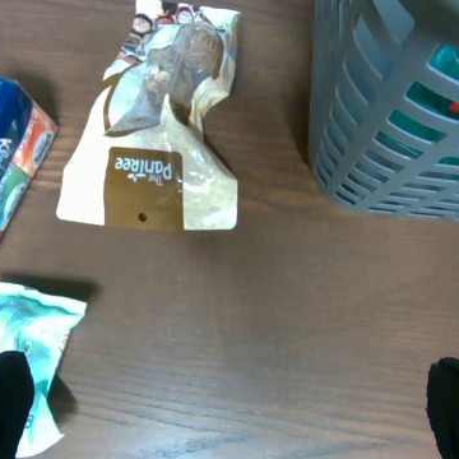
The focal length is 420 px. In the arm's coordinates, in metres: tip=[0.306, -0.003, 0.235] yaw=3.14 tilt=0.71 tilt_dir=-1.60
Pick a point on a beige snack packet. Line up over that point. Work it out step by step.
Beige snack packet: pixel (148, 180)
Where the gripper would land: (218, 350)
Gap right in the picture ~ -0.058 m
Gap up in the picture ~ 0.131 m
Picture right, in the arm's axes = (cos(yaw), sin(yaw)) = (cos(3.14), sin(3.14)) = (-1.000, 0.002)
Picture up, in the arm's axes = (-sin(yaw), cos(yaw)) = (-0.002, -1.000)
Move = gap right * picture right + gap up * picture up = -0.058 * (-1.000, 0.002) + 0.131 * (-0.002, -1.000) = (0.058, -0.131) m
New position = tip + move = (0.306, -0.003) + (0.058, -0.131) = (0.364, -0.134) m
Distance to move = sqrt(0.058**2 + (-0.131)**2) = 0.143 m
Lined up to begin with (within 0.02 m)? 0.143 >= 0.02, so no
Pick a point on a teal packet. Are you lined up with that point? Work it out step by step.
Teal packet: pixel (32, 320)
Where the gripper would land: (218, 350)
Gap right in the picture ~ -0.133 m
Gap up in the picture ~ 0.020 m
Picture right, in the arm's axes = (cos(yaw), sin(yaw)) = (cos(3.14), sin(3.14)) = (-1.000, 0.002)
Picture up, in the arm's axes = (-sin(yaw), cos(yaw)) = (-0.002, -1.000)
Move = gap right * picture right + gap up * picture up = -0.133 * (-1.000, 0.002) + 0.020 * (-0.002, -1.000) = (0.133, -0.020) m
New position = tip + move = (0.306, -0.003) + (0.133, -0.020) = (0.439, -0.023) m
Distance to move = sqrt(0.133**2 + (-0.020)**2) = 0.134 m
Lined up (within 0.02 m)? 0.134 >= 0.02, so no
